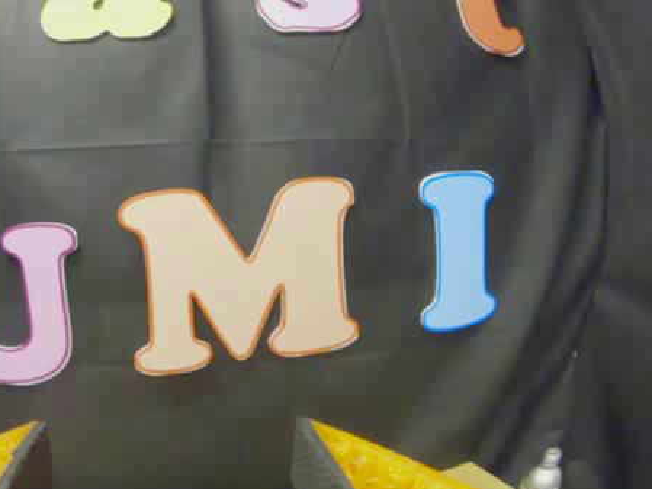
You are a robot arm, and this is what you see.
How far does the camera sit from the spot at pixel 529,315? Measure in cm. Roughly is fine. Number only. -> 90
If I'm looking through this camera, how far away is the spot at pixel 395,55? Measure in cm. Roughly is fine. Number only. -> 79
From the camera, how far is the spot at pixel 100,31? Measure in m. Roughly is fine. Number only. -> 0.62
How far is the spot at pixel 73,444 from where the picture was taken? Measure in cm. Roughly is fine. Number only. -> 63
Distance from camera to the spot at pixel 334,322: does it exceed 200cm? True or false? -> false
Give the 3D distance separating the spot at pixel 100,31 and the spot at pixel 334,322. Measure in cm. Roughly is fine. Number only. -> 65
